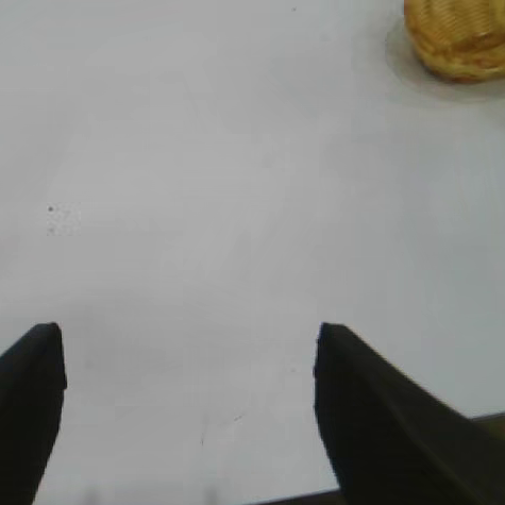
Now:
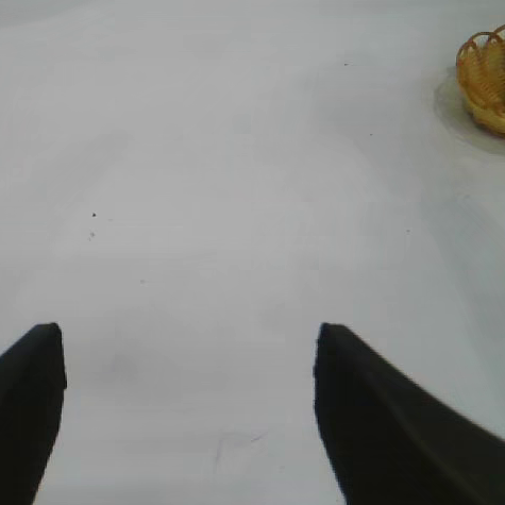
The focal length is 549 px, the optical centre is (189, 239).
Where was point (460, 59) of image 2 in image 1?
[407, 3]
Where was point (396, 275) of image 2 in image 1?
[361, 235]
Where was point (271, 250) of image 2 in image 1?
[236, 222]
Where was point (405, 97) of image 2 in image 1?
[355, 49]
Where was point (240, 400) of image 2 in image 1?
[220, 378]
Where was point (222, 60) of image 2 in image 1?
[166, 26]
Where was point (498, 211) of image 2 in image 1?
[455, 158]
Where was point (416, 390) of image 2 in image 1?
on the gripper
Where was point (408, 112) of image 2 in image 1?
[360, 64]
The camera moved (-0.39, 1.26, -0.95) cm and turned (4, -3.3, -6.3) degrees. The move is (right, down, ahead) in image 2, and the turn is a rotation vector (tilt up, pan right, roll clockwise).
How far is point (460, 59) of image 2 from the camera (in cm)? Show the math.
Same point in image 1: (407, 3)
Lens distortion: small
Corrected for the turn = (407, 3) rotated by (-4, 3.3, 6.3) degrees = (461, 68)
Parallax in y = 68 − 59 = 9 px, too small to triangulate
Depth ≈ 47.9 cm
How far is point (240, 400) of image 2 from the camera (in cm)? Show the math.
Same point in image 1: (220, 378)
Lens distortion: small
Corrected for the turn = (220, 378) rotated by (-4, 3.3, 6.3) degrees = (235, 425)
Parallax in y = 425 − 400 = 25 px
Pixels from centre = 425 − 239 = 186 px
Depth = (focal length × move down − pixels from centre × move ahead) / parallax = (549 × 1.26 − 186 × (-0.95)) / 25 = (691.74 − (-176.7)) / 25 = 868.44 / 25 = 34.7 cm
